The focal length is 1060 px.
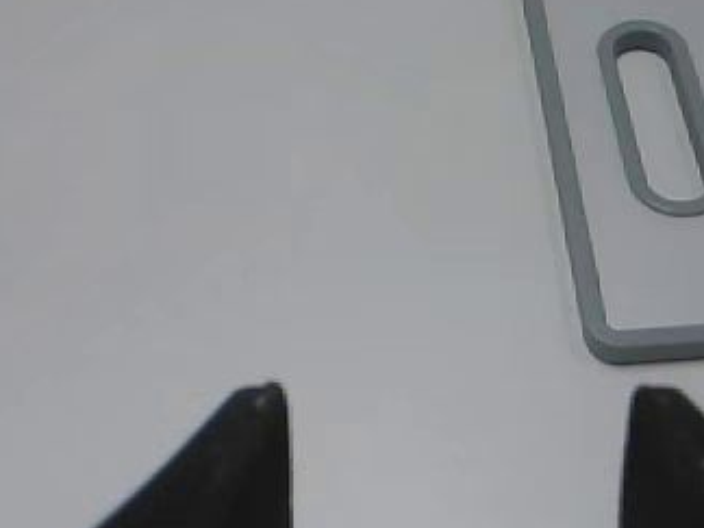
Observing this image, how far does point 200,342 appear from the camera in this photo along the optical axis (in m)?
0.405

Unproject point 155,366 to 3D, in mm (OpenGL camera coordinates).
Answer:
(-71, -37, -401)

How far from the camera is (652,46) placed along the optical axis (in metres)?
0.465

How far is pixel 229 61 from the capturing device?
19.40 inches

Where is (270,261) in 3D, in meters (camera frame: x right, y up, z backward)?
(-0.032, 0.001, -0.423)

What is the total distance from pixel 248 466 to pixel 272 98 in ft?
1.240

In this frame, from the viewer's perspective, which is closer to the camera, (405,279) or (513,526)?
(513,526)

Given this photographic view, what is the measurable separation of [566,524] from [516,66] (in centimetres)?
21.3

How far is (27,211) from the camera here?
451mm

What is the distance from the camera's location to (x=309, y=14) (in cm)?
50.6

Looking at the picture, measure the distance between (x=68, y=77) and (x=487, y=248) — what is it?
21.6cm

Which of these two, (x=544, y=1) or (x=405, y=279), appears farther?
(x=544, y=1)

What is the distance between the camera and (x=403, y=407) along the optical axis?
1.242 feet

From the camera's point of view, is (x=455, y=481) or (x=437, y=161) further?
(x=437, y=161)

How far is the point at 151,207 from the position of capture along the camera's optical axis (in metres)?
0.446

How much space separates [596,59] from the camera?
0.460 metres

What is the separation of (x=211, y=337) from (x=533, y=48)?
193 millimetres

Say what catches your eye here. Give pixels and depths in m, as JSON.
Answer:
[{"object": "board", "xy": [605, 196], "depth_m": 0.415}]
